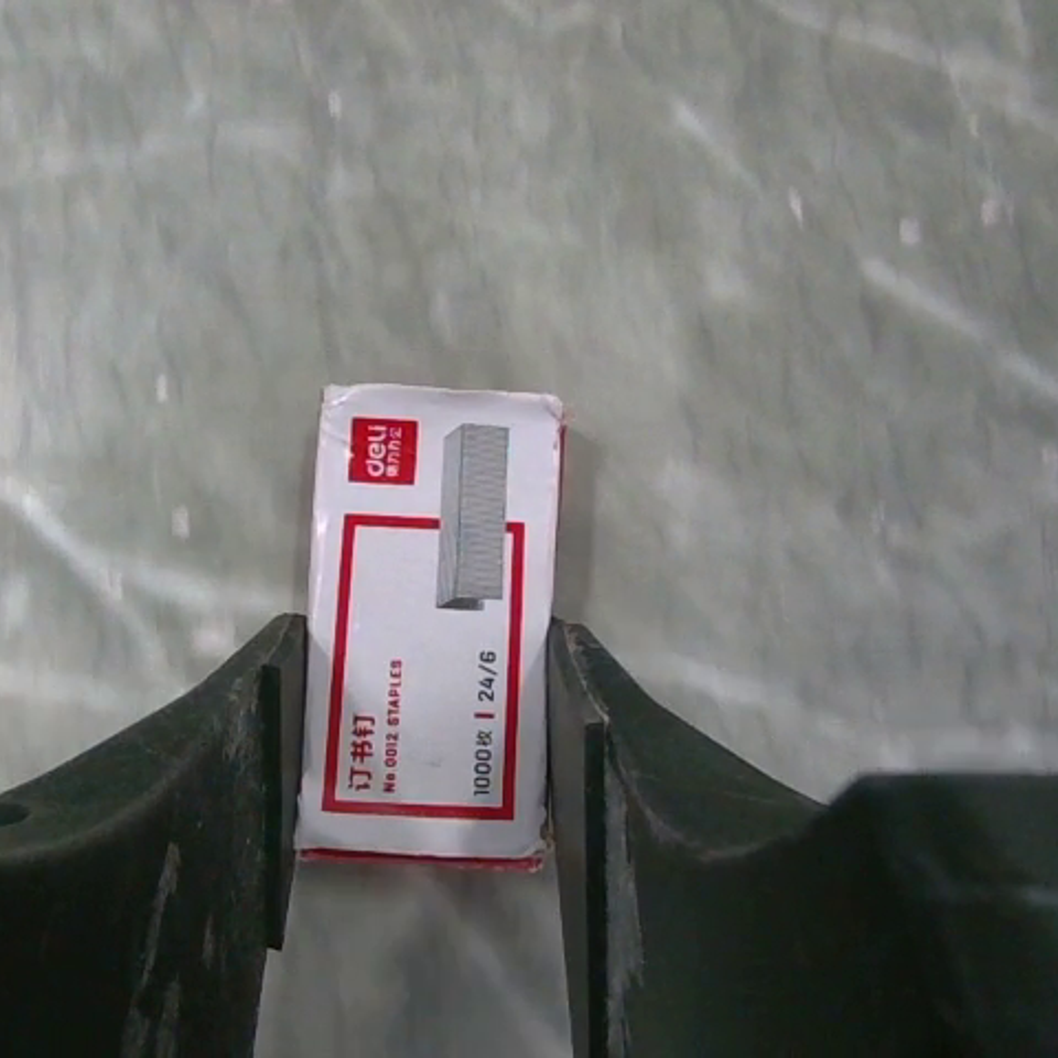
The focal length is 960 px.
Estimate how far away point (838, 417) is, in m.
0.17
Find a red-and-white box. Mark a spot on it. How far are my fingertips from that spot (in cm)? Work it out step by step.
Where the fingertips would meet: at (434, 645), depth ≈ 14.9 cm
Red-and-white box: at (437, 457), depth ≈ 13.9 cm
Ahead = object depth - fingertip depth = 13.9 - 14.9 = -1.0 cm
Right of the fingertips ≈ 0.1 cm
Down from the fingertips ≈ -2.8 cm
Straight-line distance = sqrt(ahead^2 + right^2 + down^2) = sqrt((-1.0)^2 + 0.1^2 + (-2.8)^2) = 3.0 cm
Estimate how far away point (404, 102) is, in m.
0.17
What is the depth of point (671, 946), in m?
0.07
